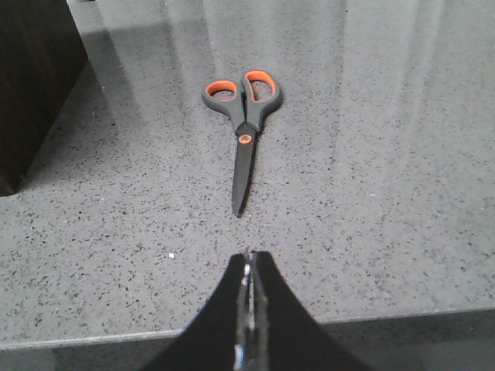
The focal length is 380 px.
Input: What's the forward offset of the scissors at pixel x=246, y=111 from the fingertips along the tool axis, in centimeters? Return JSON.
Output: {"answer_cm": 25.8}
